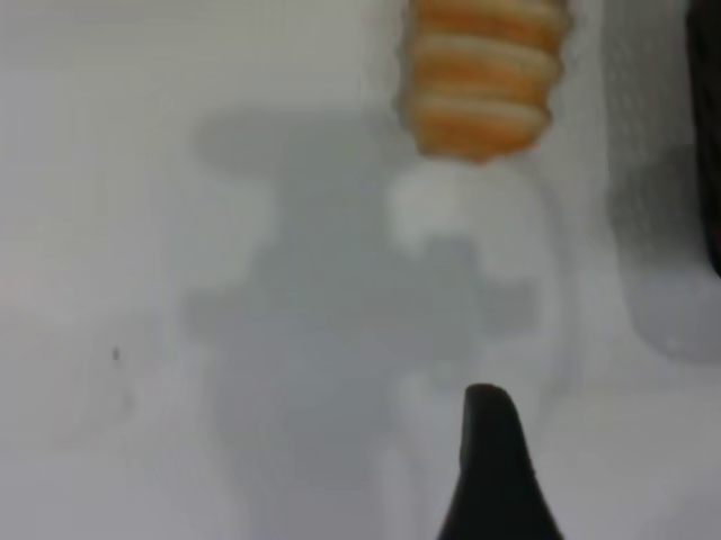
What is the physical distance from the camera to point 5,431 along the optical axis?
315 millimetres

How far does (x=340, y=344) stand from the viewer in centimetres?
31.8

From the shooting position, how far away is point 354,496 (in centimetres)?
32.8

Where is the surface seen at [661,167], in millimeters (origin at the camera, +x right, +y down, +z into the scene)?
(133, -51, 316)

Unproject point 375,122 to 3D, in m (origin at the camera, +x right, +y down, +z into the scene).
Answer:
(0.003, -0.070, 0.307)

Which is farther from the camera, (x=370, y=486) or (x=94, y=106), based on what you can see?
(x=370, y=486)

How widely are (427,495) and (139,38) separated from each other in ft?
0.802

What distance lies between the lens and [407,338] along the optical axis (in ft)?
1.049

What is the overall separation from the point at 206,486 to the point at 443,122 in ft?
0.647

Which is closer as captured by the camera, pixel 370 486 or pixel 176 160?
pixel 176 160

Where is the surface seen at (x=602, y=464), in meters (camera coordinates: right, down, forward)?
(0.112, 0.089, 0.333)

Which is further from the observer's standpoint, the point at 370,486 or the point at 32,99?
the point at 370,486

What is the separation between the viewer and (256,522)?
0.327 metres

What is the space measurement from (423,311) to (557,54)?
0.123 meters

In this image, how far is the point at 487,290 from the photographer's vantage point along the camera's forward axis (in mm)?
319

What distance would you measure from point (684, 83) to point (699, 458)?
0.176 metres

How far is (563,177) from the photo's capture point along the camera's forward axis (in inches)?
12.38

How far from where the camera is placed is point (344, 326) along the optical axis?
31.7 centimetres

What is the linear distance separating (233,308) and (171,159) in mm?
72

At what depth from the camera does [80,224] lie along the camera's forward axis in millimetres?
306

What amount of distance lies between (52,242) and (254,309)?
0.303ft
